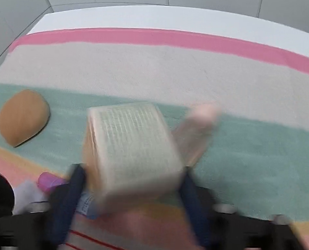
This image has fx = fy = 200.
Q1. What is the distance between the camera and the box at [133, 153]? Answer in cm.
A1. around 10.1 cm

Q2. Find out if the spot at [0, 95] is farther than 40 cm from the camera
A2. no

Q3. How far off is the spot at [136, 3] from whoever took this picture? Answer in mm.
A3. around 970 mm

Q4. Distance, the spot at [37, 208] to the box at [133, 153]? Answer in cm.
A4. around 5.5 cm

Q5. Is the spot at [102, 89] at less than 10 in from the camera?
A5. yes

